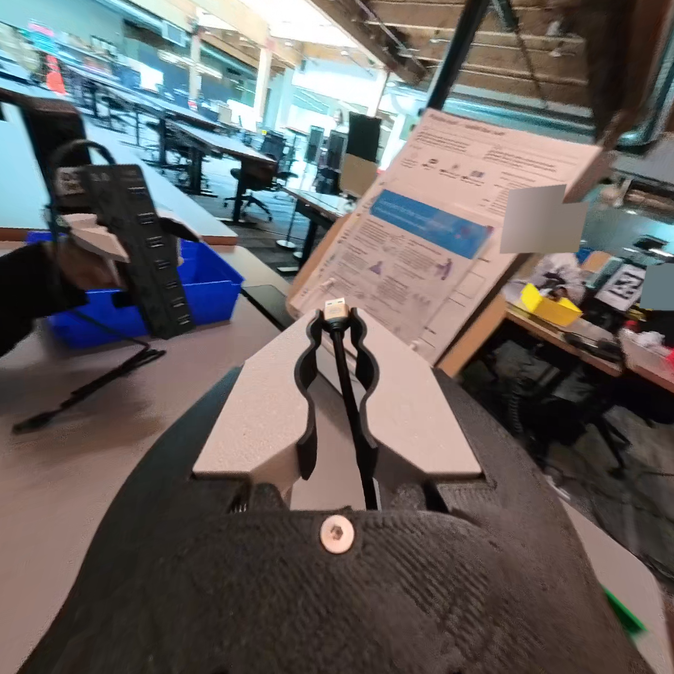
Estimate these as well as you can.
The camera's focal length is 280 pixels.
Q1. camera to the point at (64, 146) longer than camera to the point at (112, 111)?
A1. No.

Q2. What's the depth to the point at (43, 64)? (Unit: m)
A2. 3.97

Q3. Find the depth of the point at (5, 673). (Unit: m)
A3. 0.20

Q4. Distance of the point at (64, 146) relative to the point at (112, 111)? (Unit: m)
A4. 6.41

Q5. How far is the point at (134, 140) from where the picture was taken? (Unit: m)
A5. 4.31

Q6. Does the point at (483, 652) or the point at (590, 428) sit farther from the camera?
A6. point at (590, 428)

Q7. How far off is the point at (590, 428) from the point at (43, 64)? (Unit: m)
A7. 7.76

